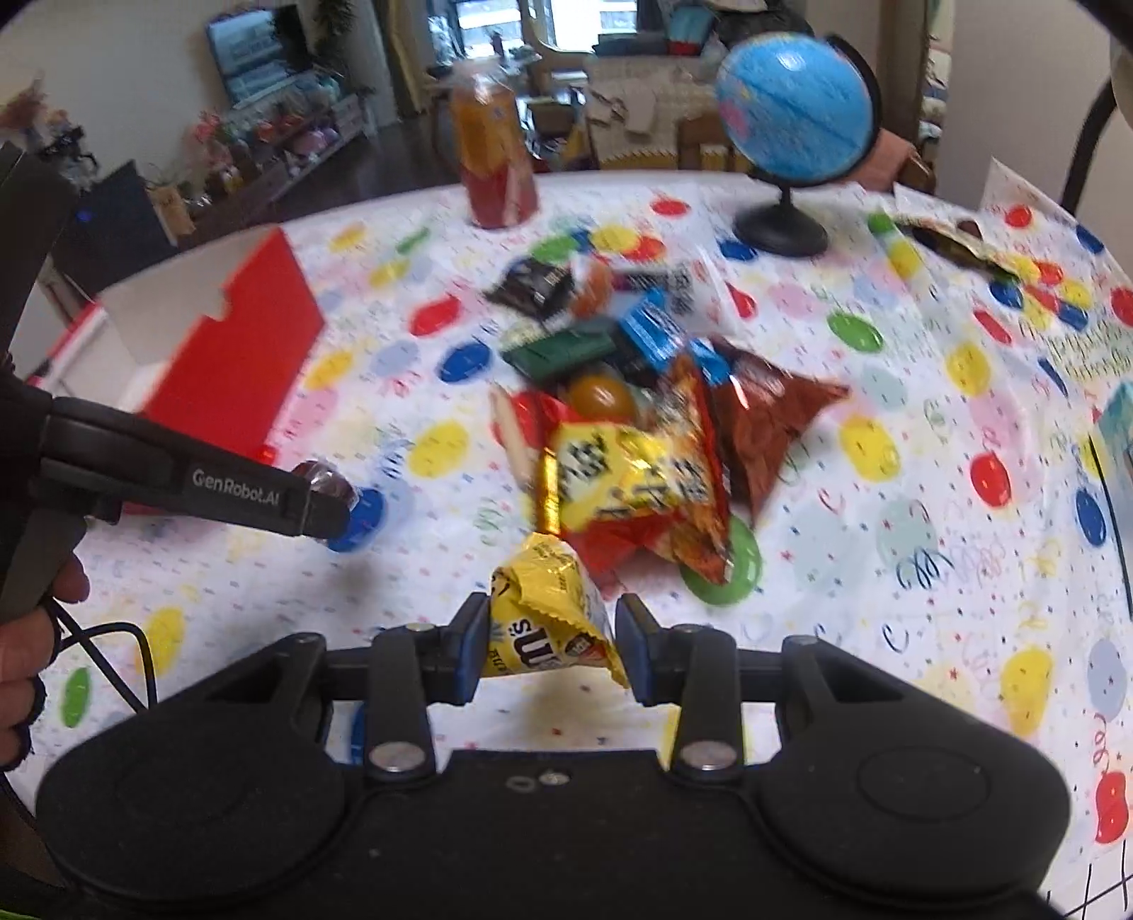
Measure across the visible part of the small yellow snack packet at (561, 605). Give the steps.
Physical span: about 3.3 cm
Edges: (556, 669), (567, 544)
Apparent span = sqrt((567 - 556)^2 + (669 - 544)^2) = 125 px
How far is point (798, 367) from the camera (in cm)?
32.7
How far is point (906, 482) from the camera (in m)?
0.263
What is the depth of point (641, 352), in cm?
30.0
